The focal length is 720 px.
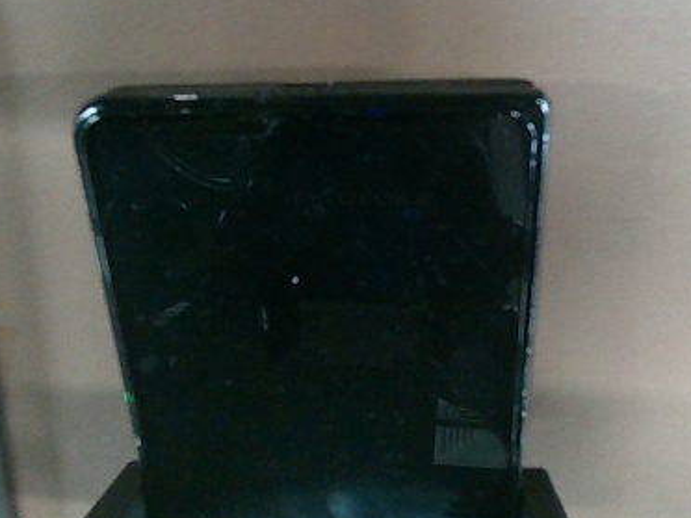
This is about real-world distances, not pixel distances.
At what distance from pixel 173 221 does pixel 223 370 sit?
2.8 cm

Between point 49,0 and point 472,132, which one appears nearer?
point 472,132

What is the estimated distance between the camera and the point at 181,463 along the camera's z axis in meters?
0.138

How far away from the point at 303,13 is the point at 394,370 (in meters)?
0.064

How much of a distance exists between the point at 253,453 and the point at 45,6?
88 millimetres

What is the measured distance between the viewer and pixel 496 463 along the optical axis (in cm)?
12.9

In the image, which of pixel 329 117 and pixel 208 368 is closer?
pixel 329 117

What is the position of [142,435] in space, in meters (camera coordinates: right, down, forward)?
(-0.037, 0.033, 0.137)

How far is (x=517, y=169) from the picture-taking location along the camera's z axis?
0.352 ft

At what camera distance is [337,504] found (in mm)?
137

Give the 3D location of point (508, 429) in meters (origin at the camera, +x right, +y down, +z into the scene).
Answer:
(0.029, 0.030, 0.126)

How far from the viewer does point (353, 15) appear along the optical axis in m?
0.123

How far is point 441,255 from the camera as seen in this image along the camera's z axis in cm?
11.5

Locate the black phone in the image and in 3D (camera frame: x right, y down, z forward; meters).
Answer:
(322,320), at (-0.004, 0.010, 0.122)

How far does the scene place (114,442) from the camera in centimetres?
16.5

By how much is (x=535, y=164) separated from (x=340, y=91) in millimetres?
31

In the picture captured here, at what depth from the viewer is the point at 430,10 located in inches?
4.81

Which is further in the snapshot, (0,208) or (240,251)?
(0,208)
